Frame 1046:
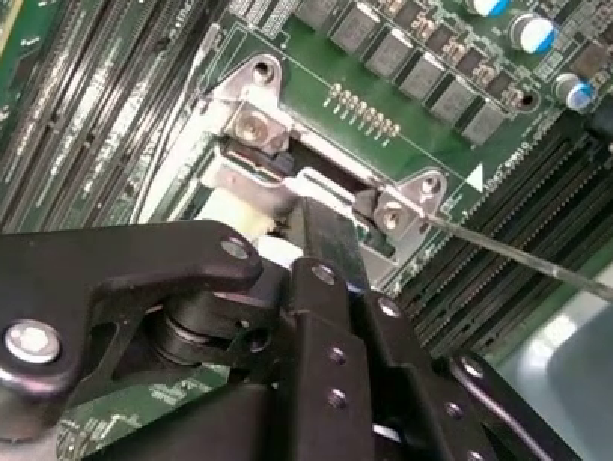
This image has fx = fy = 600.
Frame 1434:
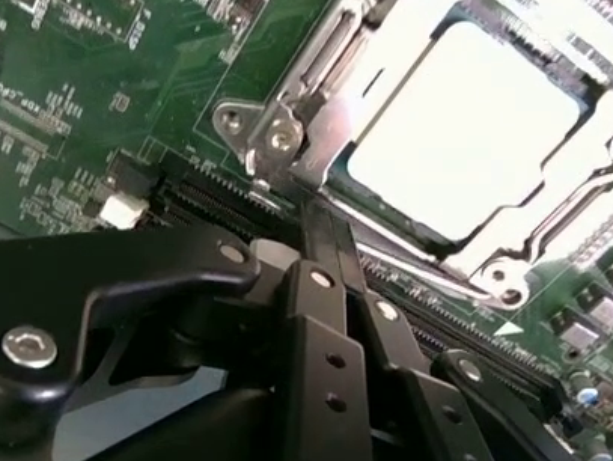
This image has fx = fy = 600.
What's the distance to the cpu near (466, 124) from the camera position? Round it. Roughly 14 cm
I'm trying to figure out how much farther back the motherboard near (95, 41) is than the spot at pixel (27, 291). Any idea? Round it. Roughly 6 cm
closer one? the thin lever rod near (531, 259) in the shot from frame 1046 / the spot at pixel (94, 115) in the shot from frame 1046 The thin lever rod near (531, 259) in the shot from frame 1046
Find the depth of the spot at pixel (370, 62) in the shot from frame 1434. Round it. Roughly 14 cm
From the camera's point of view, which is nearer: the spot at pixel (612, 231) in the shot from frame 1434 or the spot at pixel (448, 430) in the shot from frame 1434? The spot at pixel (448, 430) in the shot from frame 1434
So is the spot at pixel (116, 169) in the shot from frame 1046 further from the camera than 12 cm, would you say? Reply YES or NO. YES
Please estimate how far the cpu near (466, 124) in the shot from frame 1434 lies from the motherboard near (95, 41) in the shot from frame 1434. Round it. Roughly 9 cm
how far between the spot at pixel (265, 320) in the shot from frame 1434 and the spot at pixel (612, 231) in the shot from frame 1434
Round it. Roughly 11 cm
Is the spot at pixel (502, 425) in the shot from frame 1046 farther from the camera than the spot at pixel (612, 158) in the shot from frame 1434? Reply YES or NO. NO
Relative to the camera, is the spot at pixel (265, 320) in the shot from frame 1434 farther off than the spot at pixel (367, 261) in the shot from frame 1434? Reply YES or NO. NO
